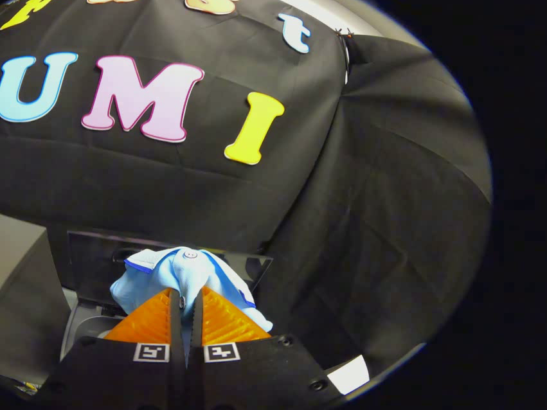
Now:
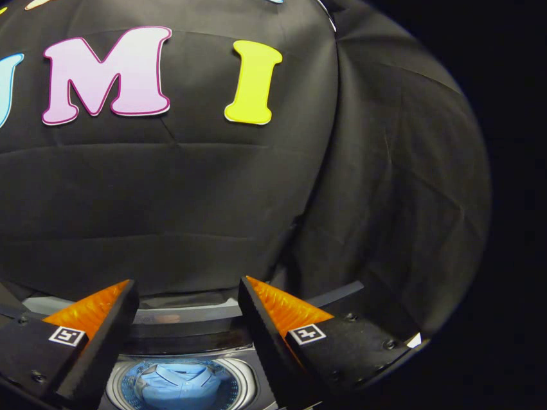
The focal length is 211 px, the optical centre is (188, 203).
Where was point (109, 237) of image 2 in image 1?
[107, 230]
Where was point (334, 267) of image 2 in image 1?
[286, 286]
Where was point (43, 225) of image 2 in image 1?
[52, 209]
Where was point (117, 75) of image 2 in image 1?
[152, 102]
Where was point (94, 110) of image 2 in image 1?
[127, 126]
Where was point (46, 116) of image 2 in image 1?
[85, 119]
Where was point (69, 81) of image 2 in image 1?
[113, 96]
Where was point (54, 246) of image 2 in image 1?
[56, 228]
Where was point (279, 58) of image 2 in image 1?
[281, 111]
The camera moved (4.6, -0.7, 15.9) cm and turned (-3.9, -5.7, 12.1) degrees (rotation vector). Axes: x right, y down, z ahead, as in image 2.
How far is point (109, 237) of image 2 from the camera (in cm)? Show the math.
Same point in image 1: (107, 230)
Lens distortion: too large to triangulate
Depth by eye ≈ 64.4 cm
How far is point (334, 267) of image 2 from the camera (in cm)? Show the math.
Same point in image 1: (286, 286)
Lens distortion: too large to triangulate
Depth by eye ≈ 57.8 cm
